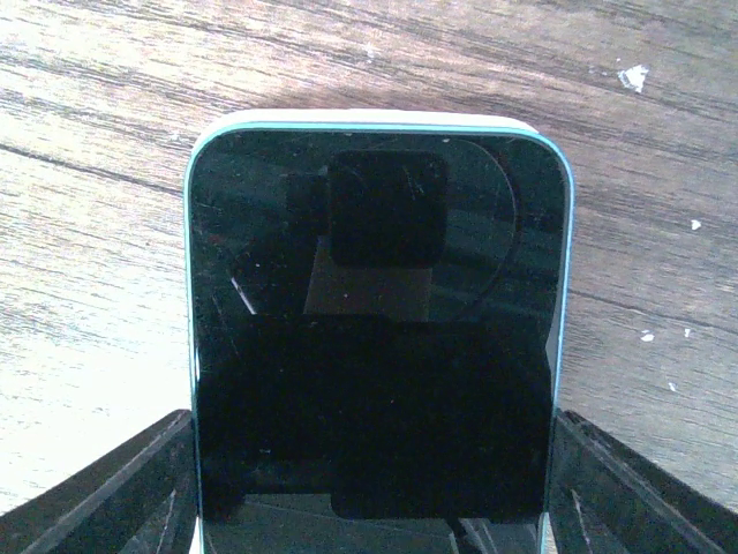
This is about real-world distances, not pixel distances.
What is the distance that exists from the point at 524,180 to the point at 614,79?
0.125ft

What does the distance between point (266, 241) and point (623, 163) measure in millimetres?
79

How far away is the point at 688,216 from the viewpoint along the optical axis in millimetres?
100

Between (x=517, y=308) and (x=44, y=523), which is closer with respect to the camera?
(x=44, y=523)

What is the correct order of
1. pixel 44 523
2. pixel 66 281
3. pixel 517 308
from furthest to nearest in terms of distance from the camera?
pixel 66 281
pixel 517 308
pixel 44 523

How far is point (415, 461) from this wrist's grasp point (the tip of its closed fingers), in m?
0.011

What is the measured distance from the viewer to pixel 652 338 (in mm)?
104

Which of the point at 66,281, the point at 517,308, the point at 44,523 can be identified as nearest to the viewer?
the point at 44,523

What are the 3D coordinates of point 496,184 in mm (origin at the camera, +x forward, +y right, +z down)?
(82, 24, -17)

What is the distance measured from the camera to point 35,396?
0.369ft

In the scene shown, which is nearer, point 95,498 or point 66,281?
point 95,498

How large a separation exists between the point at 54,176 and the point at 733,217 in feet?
0.510

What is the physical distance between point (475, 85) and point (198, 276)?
0.070 m

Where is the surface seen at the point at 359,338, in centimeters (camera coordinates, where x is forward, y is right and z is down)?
(8.6, -0.1, 1.2)

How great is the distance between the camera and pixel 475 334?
3.38 inches

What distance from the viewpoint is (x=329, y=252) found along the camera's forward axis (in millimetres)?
84

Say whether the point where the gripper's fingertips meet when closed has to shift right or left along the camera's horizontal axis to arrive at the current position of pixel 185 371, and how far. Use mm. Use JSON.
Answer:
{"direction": "left", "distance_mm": 46}

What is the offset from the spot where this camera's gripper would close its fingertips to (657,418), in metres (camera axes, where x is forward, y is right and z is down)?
(0.012, 0.068, 0.000)

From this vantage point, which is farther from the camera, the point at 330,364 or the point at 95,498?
the point at 330,364

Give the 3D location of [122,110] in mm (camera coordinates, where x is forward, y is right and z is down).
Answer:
(101, -55, -38)

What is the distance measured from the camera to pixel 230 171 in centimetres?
8.2

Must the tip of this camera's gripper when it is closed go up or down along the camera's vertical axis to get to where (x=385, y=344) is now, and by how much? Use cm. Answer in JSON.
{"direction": "up", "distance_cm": 2.2}

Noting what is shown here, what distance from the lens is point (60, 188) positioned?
10.5 cm

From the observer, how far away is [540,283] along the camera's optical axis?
8.5 cm

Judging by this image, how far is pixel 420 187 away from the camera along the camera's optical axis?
0.082 m

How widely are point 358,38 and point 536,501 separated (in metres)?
0.104
